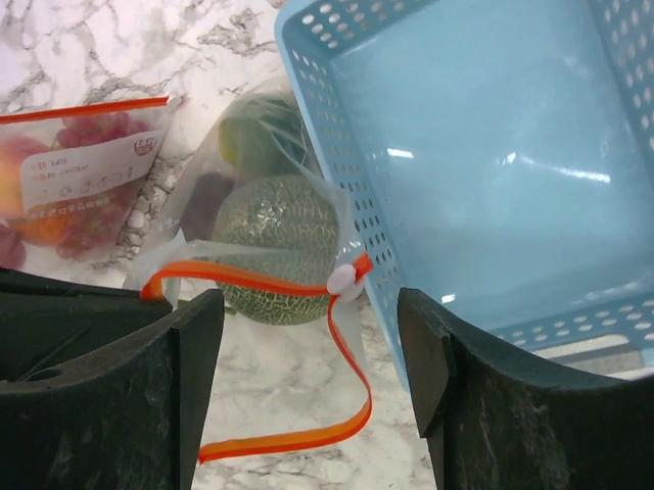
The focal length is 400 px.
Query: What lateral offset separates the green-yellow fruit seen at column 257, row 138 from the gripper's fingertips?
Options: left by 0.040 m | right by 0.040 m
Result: left by 0.040 m
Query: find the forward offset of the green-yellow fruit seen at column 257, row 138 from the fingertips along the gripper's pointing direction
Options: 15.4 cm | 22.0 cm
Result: 15.4 cm
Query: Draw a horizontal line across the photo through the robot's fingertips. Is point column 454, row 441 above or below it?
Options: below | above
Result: below
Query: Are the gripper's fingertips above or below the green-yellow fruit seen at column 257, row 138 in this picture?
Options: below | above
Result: below
